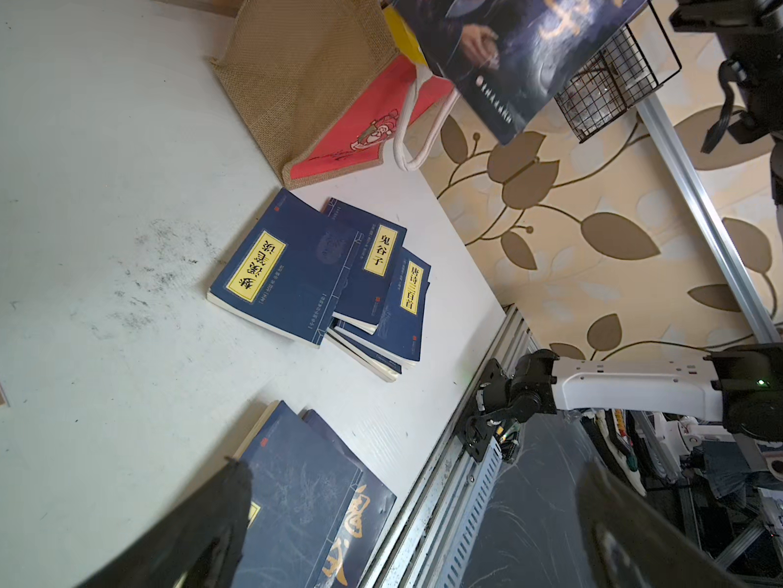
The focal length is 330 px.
**Question:** In the camera image, with column numbers increasing leftward, does the book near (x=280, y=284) have a smaller or larger column number than the gripper?
**Answer:** Larger.

**Question:** Sweeping left in the camera image, does the gripper travel toward or away from the book?
**Answer:** Toward.

